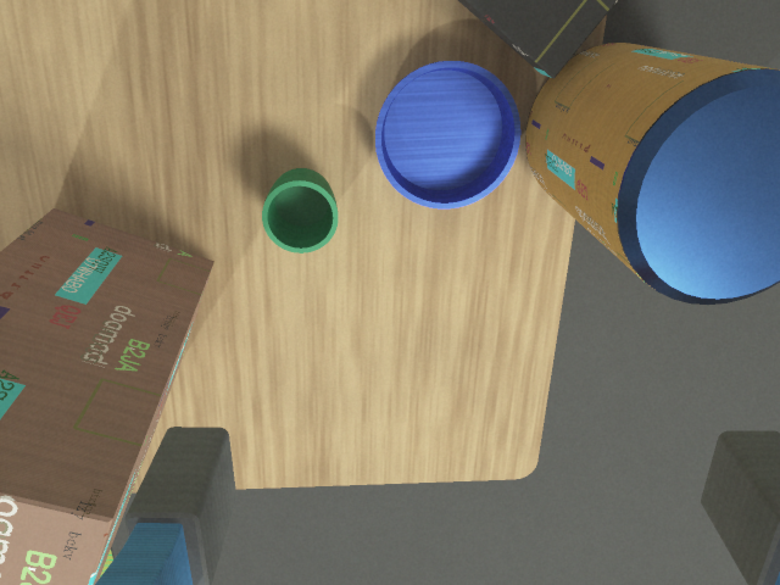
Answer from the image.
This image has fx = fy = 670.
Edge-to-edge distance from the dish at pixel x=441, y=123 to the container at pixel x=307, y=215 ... 0.9 inches
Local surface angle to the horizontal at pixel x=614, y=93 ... 90°
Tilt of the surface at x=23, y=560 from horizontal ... 0°
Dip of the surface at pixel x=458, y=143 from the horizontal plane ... 0°
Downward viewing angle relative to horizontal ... 65°
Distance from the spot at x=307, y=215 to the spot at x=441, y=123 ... 2.8 inches
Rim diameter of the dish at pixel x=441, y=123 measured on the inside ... 2.2 inches
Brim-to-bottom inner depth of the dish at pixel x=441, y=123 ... 0.5 inches
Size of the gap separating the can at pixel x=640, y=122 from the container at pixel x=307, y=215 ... 3.4 inches
